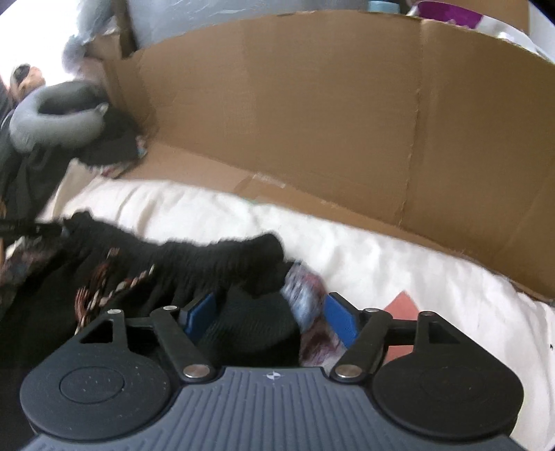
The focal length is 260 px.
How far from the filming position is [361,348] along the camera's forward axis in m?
0.067

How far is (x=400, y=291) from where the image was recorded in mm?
193

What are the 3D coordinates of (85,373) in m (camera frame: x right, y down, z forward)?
(-0.048, 0.034, 0.044)

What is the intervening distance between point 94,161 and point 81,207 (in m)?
0.126

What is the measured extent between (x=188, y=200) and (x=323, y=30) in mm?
249

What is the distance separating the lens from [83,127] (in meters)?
0.384

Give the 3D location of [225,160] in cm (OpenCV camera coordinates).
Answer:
(-8.2, -12.2, 39.4)

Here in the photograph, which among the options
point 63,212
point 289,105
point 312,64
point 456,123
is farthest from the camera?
point 63,212

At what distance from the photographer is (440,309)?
0.173 metres

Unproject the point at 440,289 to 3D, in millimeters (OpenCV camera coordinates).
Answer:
(140, 45, 185)

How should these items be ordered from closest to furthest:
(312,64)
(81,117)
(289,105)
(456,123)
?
(456,123)
(312,64)
(289,105)
(81,117)

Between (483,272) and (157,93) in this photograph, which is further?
(157,93)

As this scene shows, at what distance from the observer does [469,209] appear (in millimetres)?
189

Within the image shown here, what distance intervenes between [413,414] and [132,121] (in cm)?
66.4

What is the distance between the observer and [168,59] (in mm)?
316

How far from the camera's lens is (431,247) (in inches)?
9.19

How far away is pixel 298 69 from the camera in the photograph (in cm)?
21.6

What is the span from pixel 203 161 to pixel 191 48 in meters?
0.193

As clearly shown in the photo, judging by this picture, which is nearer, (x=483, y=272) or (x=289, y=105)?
(x=483, y=272)

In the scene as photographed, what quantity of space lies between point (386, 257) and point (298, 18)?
239 mm

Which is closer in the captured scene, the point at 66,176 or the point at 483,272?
the point at 483,272

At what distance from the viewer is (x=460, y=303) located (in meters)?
0.172

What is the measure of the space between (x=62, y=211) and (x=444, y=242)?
0.544 m
